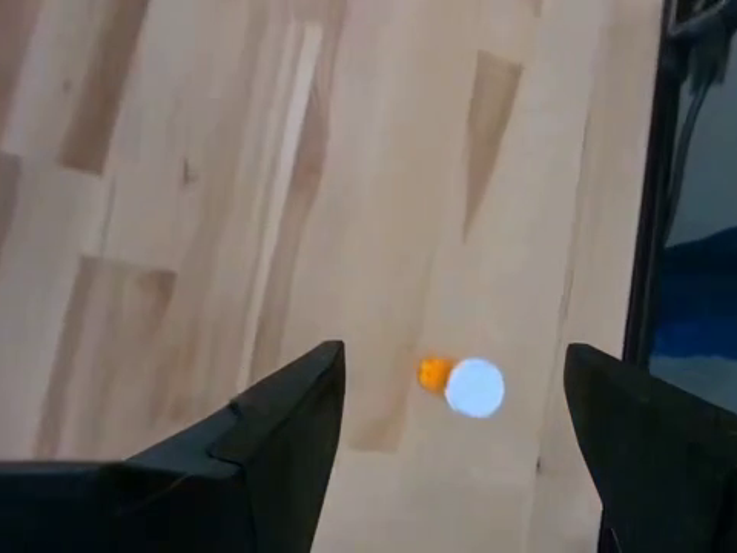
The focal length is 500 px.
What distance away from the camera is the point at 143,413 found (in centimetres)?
26.6

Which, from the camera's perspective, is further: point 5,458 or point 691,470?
point 5,458

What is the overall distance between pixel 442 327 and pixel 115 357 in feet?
0.580

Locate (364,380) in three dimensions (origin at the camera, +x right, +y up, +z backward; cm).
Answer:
(-0.1, -6.0, -28.9)

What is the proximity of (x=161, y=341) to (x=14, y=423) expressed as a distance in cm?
7.4

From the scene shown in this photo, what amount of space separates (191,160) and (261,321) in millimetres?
94

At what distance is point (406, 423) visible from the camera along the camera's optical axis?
293 millimetres

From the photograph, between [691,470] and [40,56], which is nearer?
[691,470]

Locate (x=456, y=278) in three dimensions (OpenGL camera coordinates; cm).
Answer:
(5.5, -0.1, -30.3)

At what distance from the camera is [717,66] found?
30.4 centimetres

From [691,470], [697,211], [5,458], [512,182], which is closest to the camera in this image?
[691,470]

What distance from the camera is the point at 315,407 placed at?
0.271ft

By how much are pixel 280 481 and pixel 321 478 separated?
0.023 metres

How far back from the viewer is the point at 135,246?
0.269 meters

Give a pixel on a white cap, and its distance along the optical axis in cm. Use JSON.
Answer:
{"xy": [462, 386], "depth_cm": 23.2}

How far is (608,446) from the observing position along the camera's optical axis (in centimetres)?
8.3

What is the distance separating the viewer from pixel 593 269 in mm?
322

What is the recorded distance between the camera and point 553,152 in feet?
1.052
